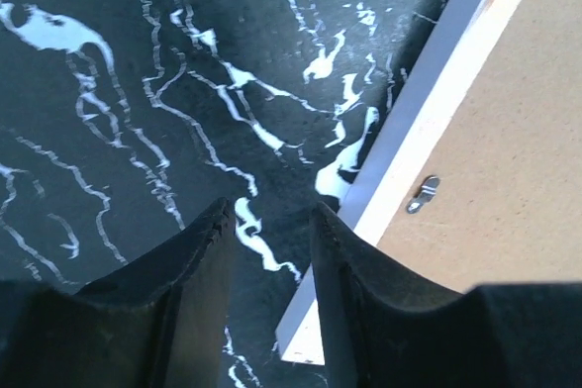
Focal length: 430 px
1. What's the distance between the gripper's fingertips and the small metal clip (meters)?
0.106 m
